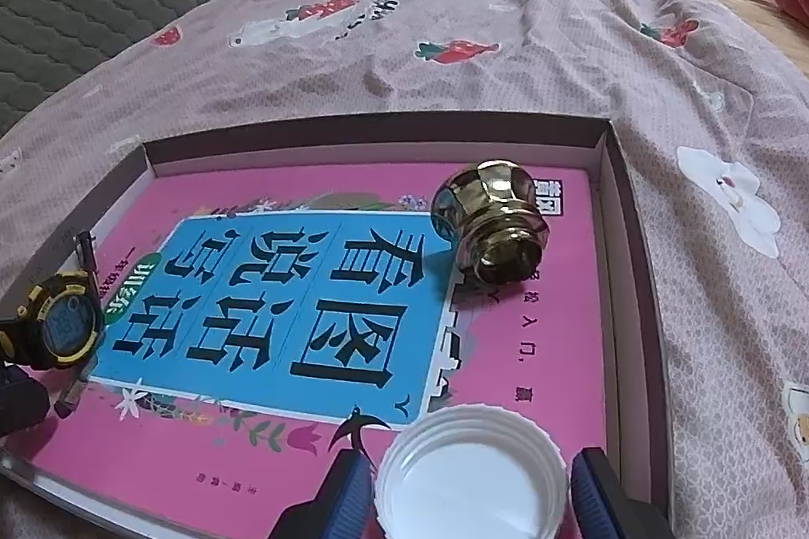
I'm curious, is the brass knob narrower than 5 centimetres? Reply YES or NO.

YES.

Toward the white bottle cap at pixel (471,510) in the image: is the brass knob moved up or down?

Down.

